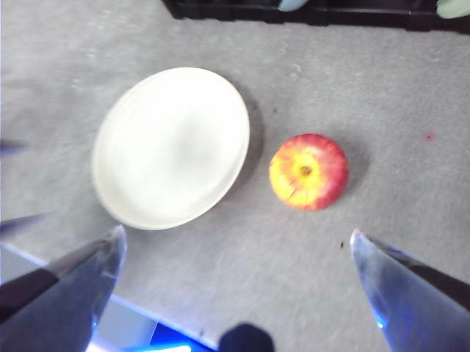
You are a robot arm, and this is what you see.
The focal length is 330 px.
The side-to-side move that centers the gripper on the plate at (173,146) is 8.4 cm to the left.
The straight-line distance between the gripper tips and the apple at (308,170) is 16.7 cm.
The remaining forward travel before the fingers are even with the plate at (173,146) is 28.1 cm.
